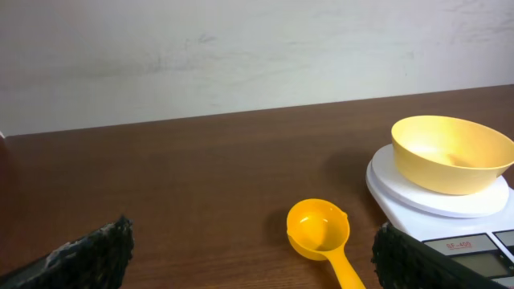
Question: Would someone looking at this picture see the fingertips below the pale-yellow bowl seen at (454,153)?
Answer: yes

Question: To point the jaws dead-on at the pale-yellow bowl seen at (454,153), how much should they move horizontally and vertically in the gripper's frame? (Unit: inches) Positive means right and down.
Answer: [10.1, 3.4]

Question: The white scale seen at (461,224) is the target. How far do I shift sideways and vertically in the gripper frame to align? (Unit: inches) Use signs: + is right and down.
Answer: [8.3, 4.7]

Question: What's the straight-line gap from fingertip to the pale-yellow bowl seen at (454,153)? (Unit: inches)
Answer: 13.9

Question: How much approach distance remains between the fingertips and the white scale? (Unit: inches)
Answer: 5.2

